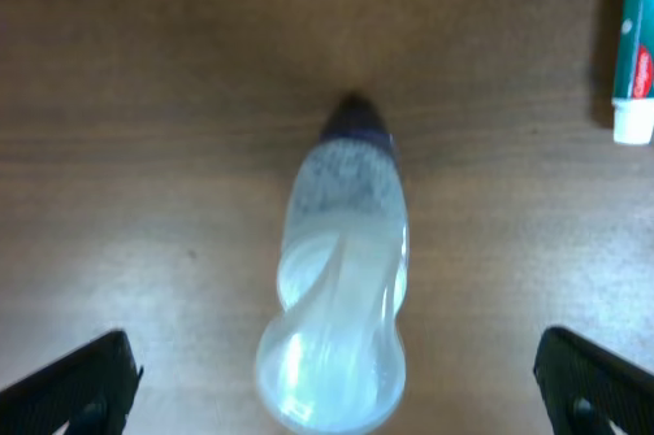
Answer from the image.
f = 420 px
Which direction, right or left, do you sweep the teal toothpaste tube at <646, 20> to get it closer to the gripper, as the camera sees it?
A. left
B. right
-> A
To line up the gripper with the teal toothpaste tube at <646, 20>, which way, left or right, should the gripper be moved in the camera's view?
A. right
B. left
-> A
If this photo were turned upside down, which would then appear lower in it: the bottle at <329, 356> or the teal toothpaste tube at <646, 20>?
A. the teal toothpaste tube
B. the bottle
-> A
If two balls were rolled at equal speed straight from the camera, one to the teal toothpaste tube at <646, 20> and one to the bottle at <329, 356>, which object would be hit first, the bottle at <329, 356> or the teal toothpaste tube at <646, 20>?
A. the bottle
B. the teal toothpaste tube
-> A
